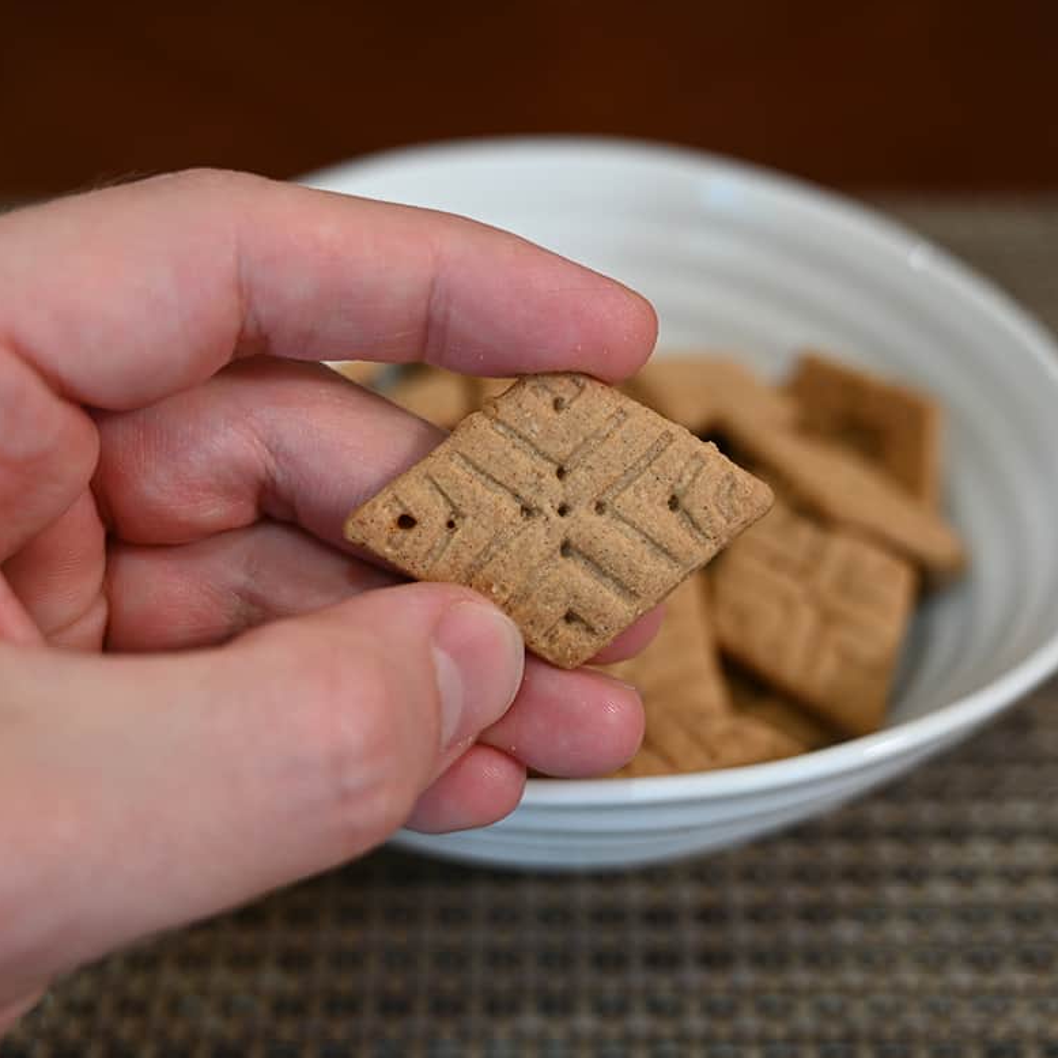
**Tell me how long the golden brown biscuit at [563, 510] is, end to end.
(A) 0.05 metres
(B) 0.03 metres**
(A)

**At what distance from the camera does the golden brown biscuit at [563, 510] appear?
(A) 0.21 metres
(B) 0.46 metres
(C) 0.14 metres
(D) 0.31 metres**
(A)

